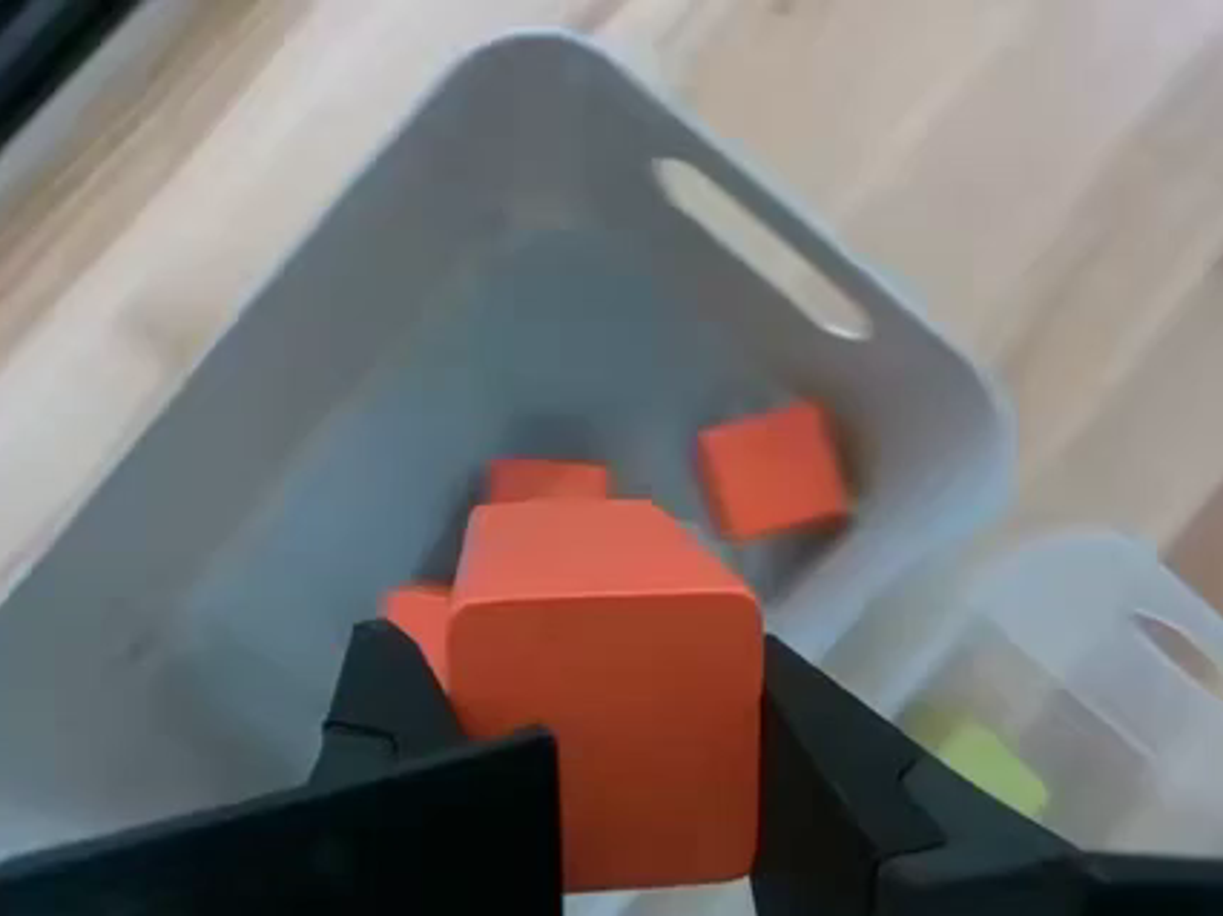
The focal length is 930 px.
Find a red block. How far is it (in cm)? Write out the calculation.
Location: (773, 486)
Endpoints: (705, 493), (837, 456)
Apparent size = √((837 - 705)² + (493 - 456)²) = 137 px
Physical size ≈ 3.4 cm
Depth = focal length × physical size / apparent size = 930 × 3.4 / 137 = 23.1 cm
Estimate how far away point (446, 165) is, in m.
0.208
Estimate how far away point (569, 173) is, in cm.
23.1
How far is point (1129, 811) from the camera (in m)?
0.271
